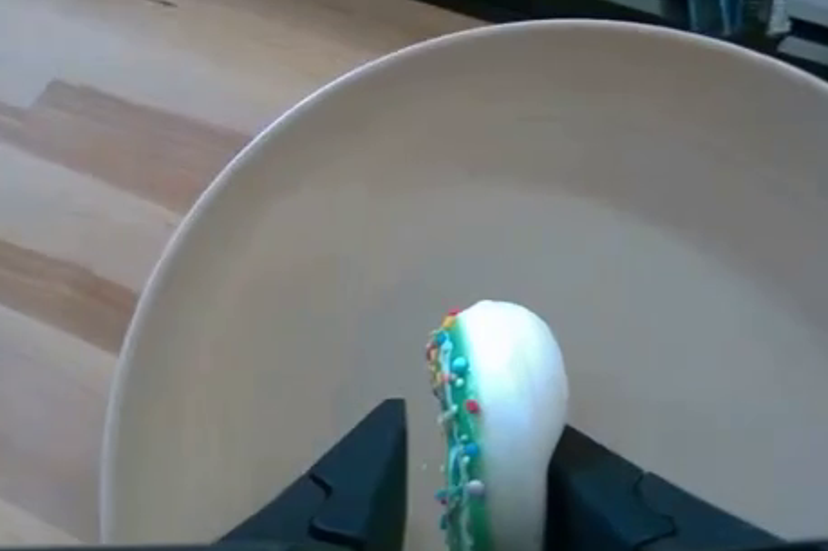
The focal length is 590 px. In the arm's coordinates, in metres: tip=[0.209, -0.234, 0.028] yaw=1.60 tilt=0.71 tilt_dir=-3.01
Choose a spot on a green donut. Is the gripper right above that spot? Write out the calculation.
Green donut: pixel (492, 448)
Where the gripper would land: (464, 422)
Gap right in the picture: about 0.004 m
Gap up in the picture: about -0.009 m
Picture right, in the arm's axes = (cos(yaw), sin(yaw)) = (cos(1.60), sin(1.60)) = (-0.029, 1.000)
Picture up, in the arm's axes = (-sin(yaw), cos(yaw)) = (-1.000, -0.029)
Move = gap right * picture right + gap up * picture up = 0.004 * (-0.029, 1.000) + (-0.009) * (-1.000, -0.029) = (0.009, 0.004) m
New position = tip + move = (0.209, -0.234) + (0.009, 0.004) = (0.218, -0.230) m
Length of the move = sqrt(0.009^2 + 0.004^2) = 0.010 m
Lined up (within 0.02 m)? 0.010 < 0.02, so yes
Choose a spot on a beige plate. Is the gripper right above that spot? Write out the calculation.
Beige plate: pixel (273, 232)
Where the gripper would land: (464, 422)
Gap right in the picture: about -0.046 m
Gap up in the picture: about 0.051 m
Picture right, in the arm's axes = (cos(yaw), sin(yaw)) = (cos(1.60), sin(1.60)) = (-0.029, 1.000)
Picture up, in the arm's axes = (-sin(yaw), cos(yaw)) = (-1.000, -0.029)
Move = gap right * picture right + gap up * picture up = -0.046 * (-0.029, 1.000) + 0.051 * (-1.000, -0.029) = (-0.050, -0.047) m
New position = tip + move = (0.209, -0.234) + (-0.050, -0.047) = (0.159, -0.281) m
Length of the move = sqrt((-0.050)^2 + (-0.047)^2) = 0.069 m
Lined up (within 0.02 m)? 0.069 >= 0.02, so no
